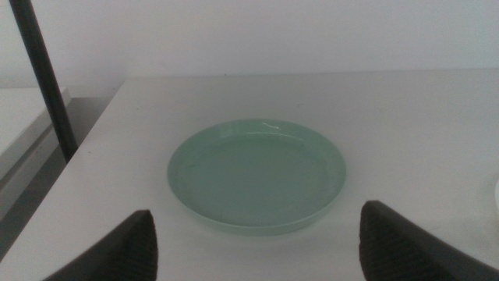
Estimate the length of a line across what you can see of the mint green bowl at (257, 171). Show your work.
Physical size ≈ 18.3 cm
Edge pixels: (168, 177), (345, 177)
Apparent size = 345 − 168 = 177 px
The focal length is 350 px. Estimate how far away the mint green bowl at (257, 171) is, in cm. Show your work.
Distance from the camera = focal length × physical size / apparent size = 350 × 18.3 / 177 = 36.2 cm
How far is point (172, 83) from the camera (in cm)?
62.0
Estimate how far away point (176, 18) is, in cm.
58.2
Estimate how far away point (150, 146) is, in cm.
44.2
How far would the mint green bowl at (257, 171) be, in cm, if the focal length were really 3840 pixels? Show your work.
Distance from the camera = focal length × physical size / apparent size = 3840 × 18.3 / 177 = 397.0 cm
